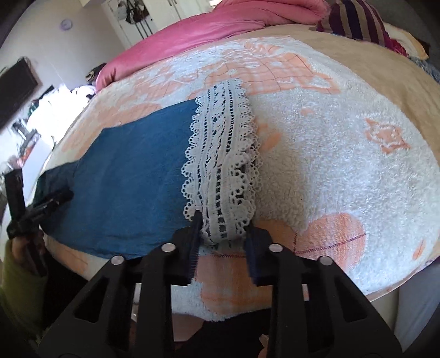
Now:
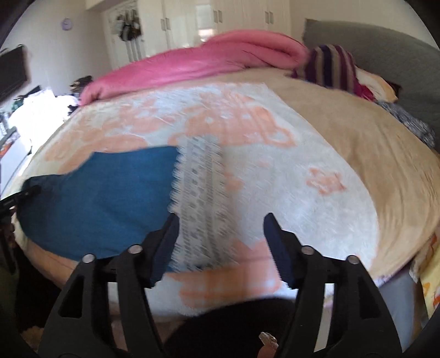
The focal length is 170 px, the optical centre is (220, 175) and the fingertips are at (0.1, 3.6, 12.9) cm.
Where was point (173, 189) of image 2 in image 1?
[189, 146]
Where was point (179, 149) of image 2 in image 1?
[196, 100]
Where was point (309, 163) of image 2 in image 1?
[362, 112]
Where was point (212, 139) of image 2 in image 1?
[235, 82]
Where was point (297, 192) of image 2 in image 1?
[357, 147]
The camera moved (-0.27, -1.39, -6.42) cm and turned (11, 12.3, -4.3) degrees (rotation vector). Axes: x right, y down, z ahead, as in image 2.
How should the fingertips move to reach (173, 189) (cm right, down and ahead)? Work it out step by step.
In image 1: (189, 146)
Lens distortion: small
With the camera's turn undone = (189, 146) rotated by (-11, -12.3, 4.3) degrees = (151, 174)
Parallax in x = 151 − 173 = -22 px
Pixels from centre = 151 − 220 = -69 px
Depth = (focal length × move right − pixels from centre × move ahead) ÷ parallax = (170 × (-0.27) − (-69) × (-6.42)) ÷ (-22) = (-45.9 − 442.98) ÷ (-22) = -488.88 ÷ (-22) = 22.2 cm
Right of the camera ≈ -6.3 cm
Down from the camera ≈ 1.9 cm
From the fingertips = (right, down, depth) − fingertips = (-6.3, 1.9, 22.2) − (0.1, 3.6, 12.9) = (-6.4, -1.7, 9.3) cm
Would closing now pinch that exact spot? no
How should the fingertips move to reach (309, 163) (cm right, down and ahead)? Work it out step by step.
In image 1: (362, 112)
Lens distortion: too large to triangulate
Depth by eye ≈ 24.7 cm
Right of the camera ≈ 14.5 cm
Down from the camera ≈ -2.0 cm
From the fingertips = (right, down, depth) − fingertips = (14.5, -2.0, 24.7) − (0.1, 3.6, 12.9) = (14.4, -5.6, 11.8) cm
Would closing now pinch that exact spot? no
